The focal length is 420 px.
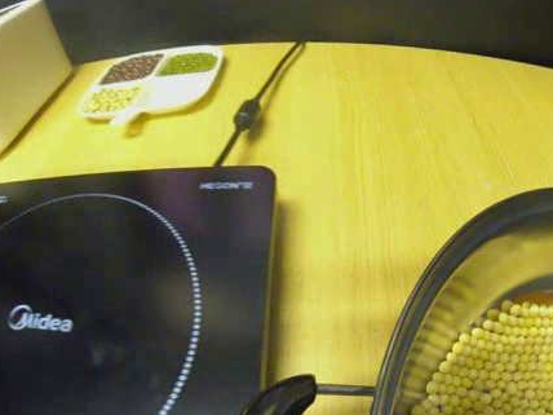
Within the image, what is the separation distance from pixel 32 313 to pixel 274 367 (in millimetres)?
148

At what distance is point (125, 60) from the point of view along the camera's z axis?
1.597 ft

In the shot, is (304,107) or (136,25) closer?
(304,107)

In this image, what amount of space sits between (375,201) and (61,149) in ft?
1.073

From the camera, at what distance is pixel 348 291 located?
254 mm

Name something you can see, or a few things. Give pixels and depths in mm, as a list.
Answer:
- yellow round table (389, 138): 361 mm
- divided dish (150, 82): 434 mm
- black induction cooktop (67, 319): 199 mm

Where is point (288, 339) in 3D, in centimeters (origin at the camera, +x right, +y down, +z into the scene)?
(0.7, 8.8, 23.2)

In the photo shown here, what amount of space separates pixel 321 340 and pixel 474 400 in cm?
10.1

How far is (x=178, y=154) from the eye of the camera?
364mm

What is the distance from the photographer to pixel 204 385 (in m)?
0.170

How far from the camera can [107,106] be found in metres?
0.408

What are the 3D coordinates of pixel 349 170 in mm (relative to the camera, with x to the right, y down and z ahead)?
(59, -36, 334)

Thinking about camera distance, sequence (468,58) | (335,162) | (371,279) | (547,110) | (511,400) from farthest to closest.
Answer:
1. (468,58)
2. (547,110)
3. (335,162)
4. (371,279)
5. (511,400)

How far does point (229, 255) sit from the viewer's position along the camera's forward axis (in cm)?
21.9

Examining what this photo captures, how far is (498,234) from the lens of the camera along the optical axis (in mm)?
155

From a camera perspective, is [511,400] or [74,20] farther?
[74,20]

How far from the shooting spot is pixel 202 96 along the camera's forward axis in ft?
1.344

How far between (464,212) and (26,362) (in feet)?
1.045
